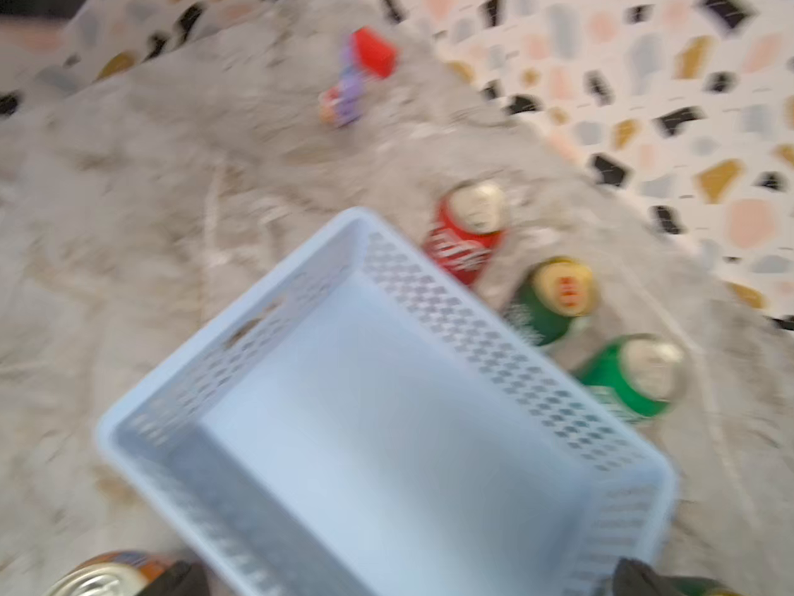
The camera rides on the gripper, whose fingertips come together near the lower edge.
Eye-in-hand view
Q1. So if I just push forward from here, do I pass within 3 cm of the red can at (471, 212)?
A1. no

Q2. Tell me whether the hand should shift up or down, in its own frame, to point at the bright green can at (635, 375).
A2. down

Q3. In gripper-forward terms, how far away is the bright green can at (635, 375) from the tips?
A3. 22.3 cm

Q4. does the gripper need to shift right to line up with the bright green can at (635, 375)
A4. yes

